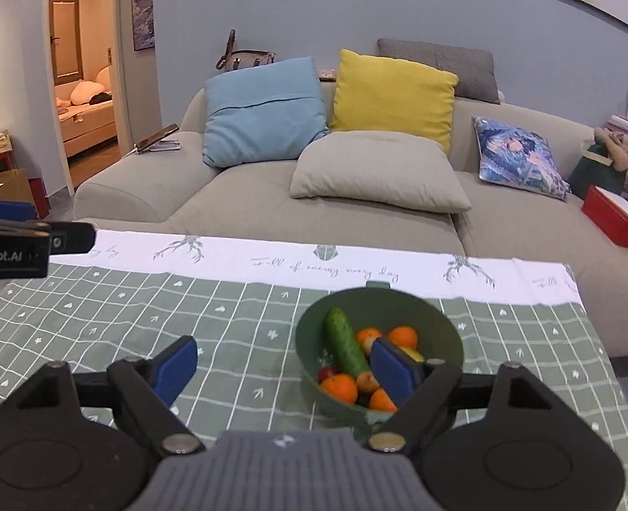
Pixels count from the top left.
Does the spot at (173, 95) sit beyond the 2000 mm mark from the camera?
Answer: No.
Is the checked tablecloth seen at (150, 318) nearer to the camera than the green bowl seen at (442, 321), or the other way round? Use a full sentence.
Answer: Between the green bowl seen at (442, 321) and the checked tablecloth seen at (150, 318), the one that comes first in depth is the green bowl.
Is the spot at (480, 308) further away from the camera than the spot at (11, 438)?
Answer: Yes.
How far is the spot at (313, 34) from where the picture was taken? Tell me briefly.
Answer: The spot at (313, 34) is at a depth of 1278 mm.
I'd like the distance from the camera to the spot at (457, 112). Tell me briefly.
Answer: The depth of the spot at (457, 112) is 1180 mm.
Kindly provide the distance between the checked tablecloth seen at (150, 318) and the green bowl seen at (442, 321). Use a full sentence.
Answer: The segment joining the checked tablecloth seen at (150, 318) and the green bowl seen at (442, 321) has a length of 421 mm.
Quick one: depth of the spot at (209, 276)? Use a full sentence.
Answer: The distance between the lens and the spot at (209, 276) is 606 mm.
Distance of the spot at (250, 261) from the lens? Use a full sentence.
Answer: From the lens, the spot at (250, 261) is about 651 mm away.
